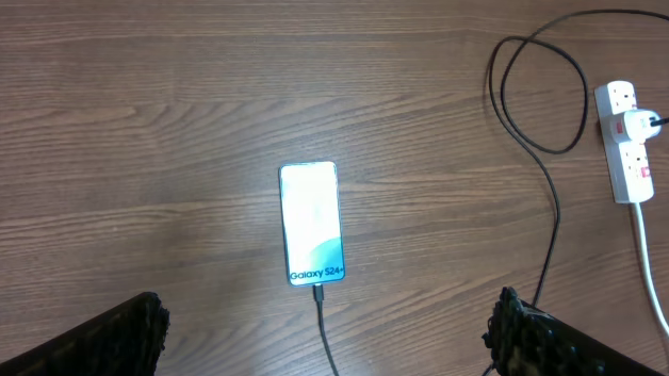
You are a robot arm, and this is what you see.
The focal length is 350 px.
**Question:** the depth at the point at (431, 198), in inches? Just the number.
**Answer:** 19.9

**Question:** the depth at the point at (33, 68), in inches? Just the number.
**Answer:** 15.6

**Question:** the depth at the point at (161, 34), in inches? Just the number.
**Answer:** 17.1

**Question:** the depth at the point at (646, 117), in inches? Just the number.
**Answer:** 21.3

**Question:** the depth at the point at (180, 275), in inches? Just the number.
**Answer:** 16.4

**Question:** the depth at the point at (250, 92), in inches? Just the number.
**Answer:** 17.9

